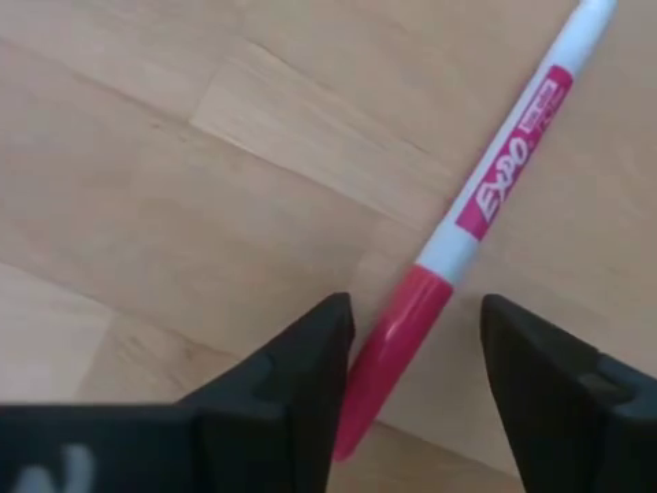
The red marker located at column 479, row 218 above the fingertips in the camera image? Yes
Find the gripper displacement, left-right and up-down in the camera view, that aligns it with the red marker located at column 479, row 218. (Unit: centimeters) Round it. Right by 1 cm / up by 2 cm
